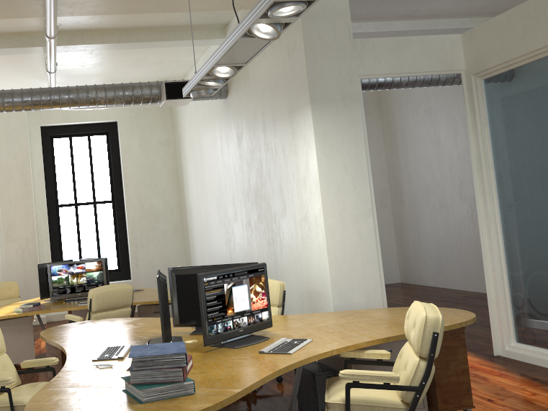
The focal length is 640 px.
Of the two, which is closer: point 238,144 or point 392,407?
point 392,407

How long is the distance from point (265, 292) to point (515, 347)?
324 cm

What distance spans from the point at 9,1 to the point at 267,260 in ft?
14.5

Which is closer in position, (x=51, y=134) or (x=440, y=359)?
(x=440, y=359)

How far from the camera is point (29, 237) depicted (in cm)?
1187

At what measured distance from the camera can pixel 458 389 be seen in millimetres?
5163

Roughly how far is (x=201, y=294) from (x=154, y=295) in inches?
169

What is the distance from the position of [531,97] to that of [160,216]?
8.05 metres

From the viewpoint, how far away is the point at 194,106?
37.1ft

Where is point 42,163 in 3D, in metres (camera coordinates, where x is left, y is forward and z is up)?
(4.62, 12.24, 0.85)

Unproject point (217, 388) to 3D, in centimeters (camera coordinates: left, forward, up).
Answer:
(31, 350, -99)

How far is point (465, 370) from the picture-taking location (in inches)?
204

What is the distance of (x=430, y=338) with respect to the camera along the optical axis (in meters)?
3.95

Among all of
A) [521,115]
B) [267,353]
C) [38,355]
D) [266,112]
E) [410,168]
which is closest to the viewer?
[267,353]

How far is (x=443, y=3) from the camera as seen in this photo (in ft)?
31.6

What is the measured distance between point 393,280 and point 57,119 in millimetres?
7992

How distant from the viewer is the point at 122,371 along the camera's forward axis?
159 inches

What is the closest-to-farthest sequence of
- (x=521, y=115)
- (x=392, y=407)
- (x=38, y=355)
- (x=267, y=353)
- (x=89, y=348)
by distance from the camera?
(x=392, y=407), (x=267, y=353), (x=89, y=348), (x=521, y=115), (x=38, y=355)

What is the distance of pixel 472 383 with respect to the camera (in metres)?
6.21

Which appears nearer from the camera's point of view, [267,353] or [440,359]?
[267,353]

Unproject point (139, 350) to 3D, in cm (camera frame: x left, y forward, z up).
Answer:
(74, 349, -81)

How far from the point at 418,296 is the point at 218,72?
26.3 feet

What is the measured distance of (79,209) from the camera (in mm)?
19893
